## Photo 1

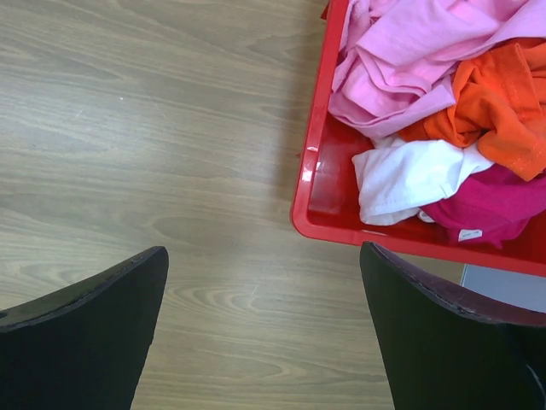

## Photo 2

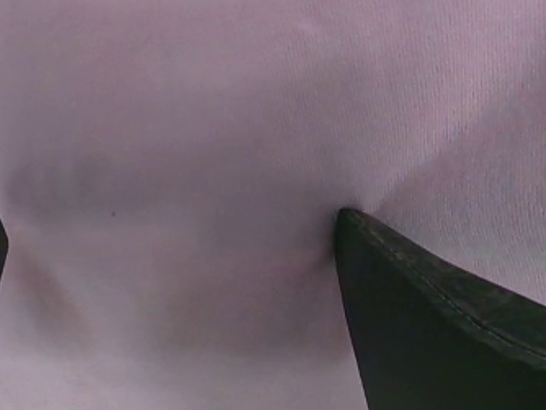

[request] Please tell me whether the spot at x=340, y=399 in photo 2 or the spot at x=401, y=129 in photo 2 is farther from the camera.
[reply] the spot at x=340, y=399 in photo 2
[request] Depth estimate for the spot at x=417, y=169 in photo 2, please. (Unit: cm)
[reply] 14.8 cm
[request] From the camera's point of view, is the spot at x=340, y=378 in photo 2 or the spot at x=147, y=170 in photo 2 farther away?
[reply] the spot at x=340, y=378 in photo 2
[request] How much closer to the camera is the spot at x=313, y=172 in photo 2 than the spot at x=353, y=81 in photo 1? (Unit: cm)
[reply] 16.3 cm
